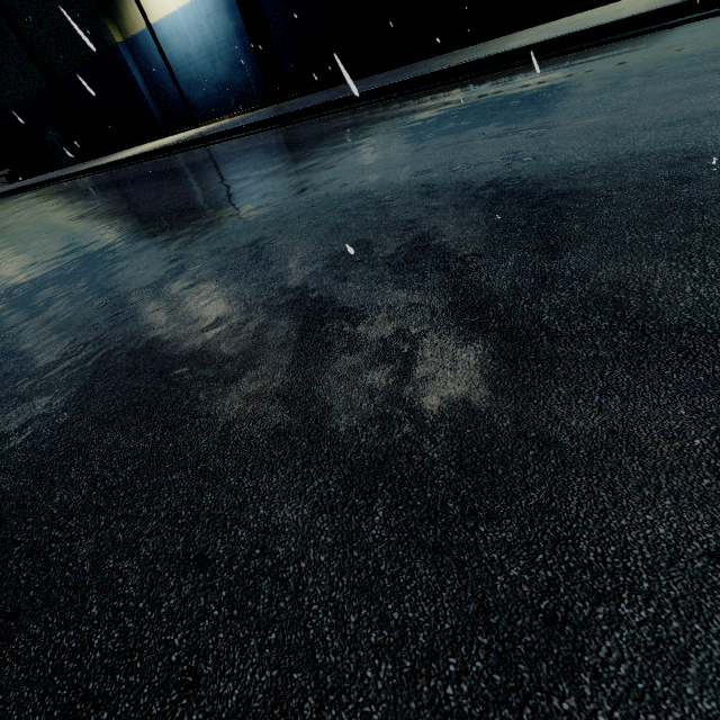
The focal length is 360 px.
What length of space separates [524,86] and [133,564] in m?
7.60

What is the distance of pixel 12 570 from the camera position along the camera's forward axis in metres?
1.32

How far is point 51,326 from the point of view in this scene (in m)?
3.15

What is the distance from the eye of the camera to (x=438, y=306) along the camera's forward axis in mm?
1870

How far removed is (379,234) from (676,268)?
1.81 meters

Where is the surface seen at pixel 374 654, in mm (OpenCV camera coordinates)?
(34, 710, 869)

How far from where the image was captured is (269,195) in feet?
15.5

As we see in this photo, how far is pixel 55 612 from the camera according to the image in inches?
45.6

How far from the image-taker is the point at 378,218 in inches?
120

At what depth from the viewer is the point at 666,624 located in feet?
2.55

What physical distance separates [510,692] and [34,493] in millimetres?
1966

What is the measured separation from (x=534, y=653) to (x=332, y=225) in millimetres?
3105

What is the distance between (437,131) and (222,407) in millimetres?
5003

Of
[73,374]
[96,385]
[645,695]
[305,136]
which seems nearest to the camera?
[645,695]

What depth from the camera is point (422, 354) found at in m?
1.62

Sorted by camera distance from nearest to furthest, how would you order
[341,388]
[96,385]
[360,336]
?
[341,388], [360,336], [96,385]

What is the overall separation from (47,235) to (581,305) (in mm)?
9151

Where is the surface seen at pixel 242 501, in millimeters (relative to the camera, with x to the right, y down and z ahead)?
(-422, 506, 1291)

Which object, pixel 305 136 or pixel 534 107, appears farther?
pixel 305 136

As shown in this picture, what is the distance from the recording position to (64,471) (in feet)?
5.45

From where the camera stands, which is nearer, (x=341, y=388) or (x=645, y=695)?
(x=645, y=695)

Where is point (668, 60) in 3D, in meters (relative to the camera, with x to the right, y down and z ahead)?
(3.90, -3.79, 4.55)

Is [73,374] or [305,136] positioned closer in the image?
[73,374]
